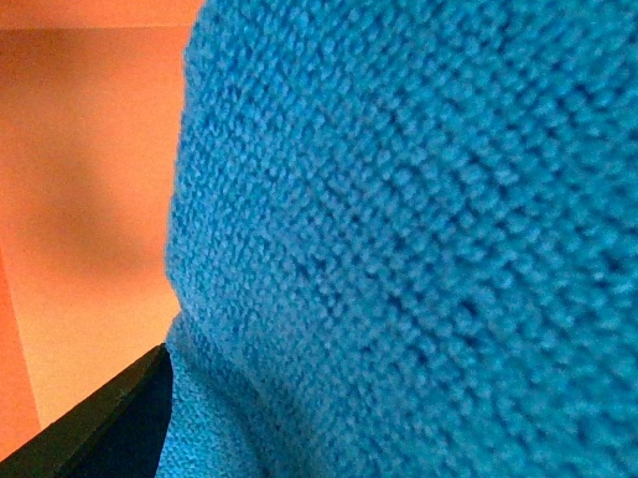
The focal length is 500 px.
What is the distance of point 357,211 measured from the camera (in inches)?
2.62

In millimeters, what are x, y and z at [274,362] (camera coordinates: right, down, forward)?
(-7, 20, 78)

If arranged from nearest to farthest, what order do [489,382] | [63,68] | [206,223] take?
1. [489,382]
2. [206,223]
3. [63,68]

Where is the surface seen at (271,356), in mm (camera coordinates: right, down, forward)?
(-7, 19, 78)

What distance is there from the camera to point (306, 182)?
70mm

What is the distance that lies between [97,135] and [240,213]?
0.222 meters

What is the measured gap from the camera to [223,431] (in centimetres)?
9.4

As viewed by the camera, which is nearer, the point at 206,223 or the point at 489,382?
the point at 489,382

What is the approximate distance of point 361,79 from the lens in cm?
6.6

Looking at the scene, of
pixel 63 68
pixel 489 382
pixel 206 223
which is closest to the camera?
pixel 489 382

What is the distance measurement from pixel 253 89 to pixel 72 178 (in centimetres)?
22.3

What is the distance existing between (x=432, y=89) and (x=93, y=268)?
0.244 m

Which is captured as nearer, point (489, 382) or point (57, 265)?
point (489, 382)

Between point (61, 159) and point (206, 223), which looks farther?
point (61, 159)

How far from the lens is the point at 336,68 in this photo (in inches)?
2.64

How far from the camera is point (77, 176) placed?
26.2cm

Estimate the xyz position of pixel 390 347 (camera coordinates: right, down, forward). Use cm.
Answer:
(0.9, 1.4, 6.4)

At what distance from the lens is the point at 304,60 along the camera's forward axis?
0.068m

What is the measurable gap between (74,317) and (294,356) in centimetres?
22.5

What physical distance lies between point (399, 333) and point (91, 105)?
254 millimetres

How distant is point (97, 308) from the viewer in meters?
0.263

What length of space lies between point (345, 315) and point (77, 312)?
23.5cm

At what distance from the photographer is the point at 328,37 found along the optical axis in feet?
0.220
